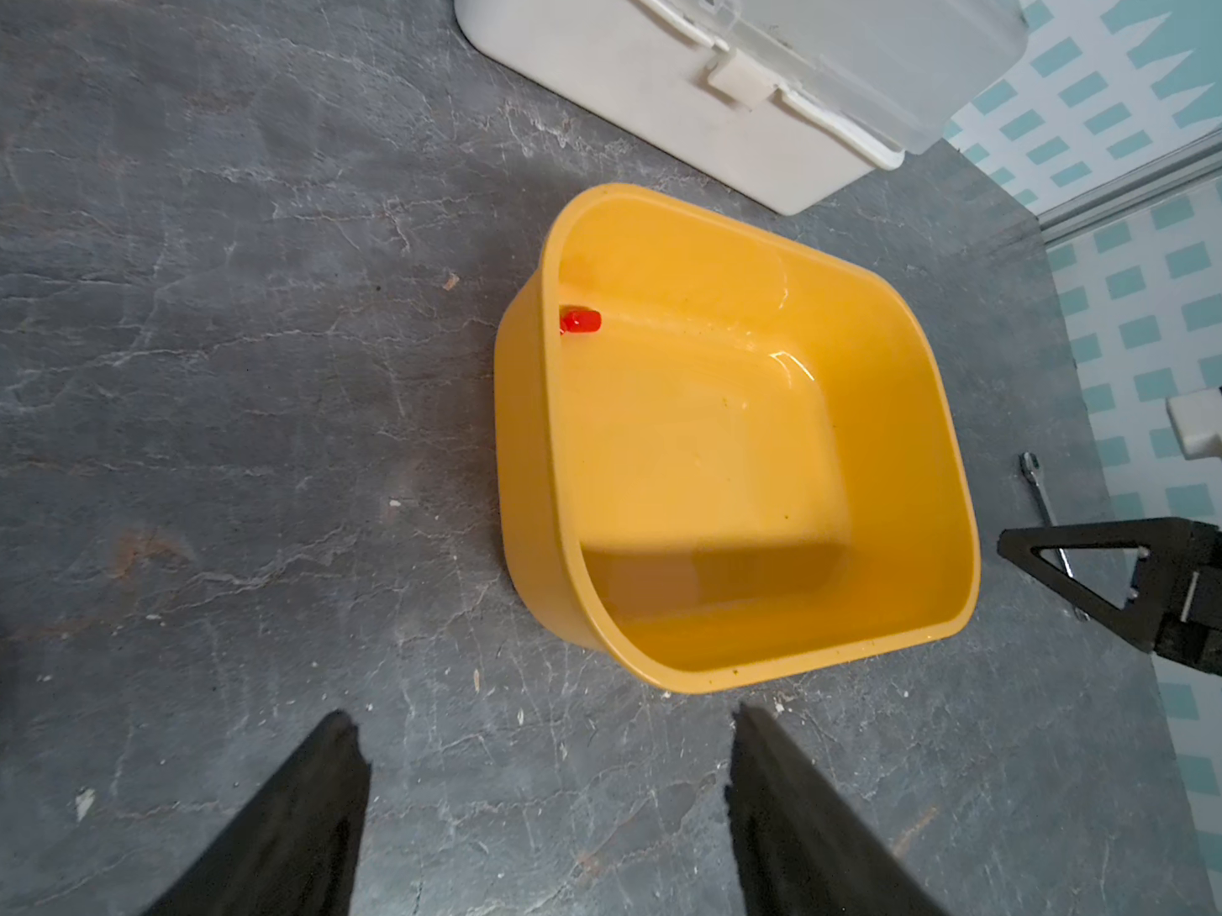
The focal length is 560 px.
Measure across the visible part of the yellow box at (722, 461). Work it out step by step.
Real size ≈ 16.3 cm
Endpoints: (665, 196), (770, 677)
Size in the image = sqrt((770 - 665)^2 + (677 - 196)^2) = 492 px
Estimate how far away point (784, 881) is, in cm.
7.8
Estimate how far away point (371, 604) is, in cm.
18.9
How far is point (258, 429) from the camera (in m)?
0.185
